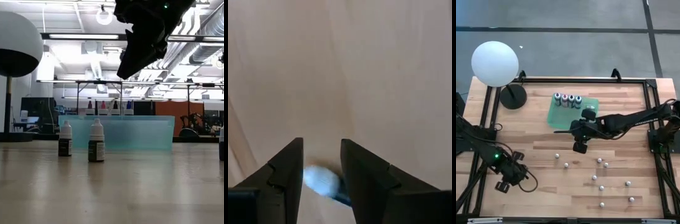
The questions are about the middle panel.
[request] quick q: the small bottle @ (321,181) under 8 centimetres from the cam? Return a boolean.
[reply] False
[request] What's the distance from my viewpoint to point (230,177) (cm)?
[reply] 13.1
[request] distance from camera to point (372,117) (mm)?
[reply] 159
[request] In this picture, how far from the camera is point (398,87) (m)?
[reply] 0.162
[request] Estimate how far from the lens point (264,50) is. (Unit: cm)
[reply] 12.5
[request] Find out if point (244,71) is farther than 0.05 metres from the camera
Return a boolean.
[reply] True
